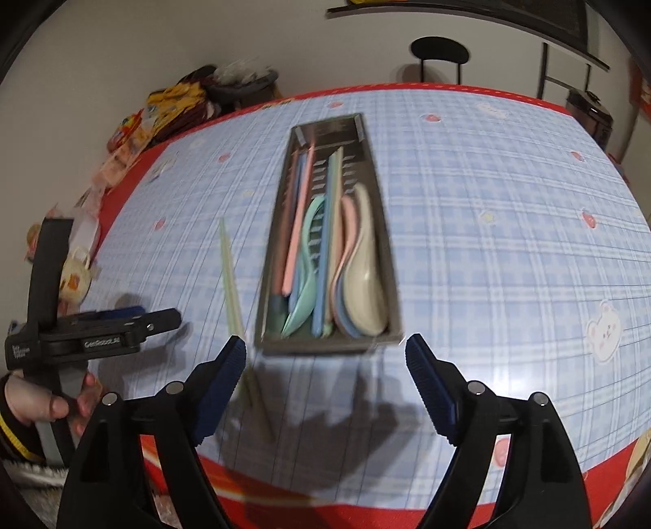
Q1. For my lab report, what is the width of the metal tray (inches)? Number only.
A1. 3.7

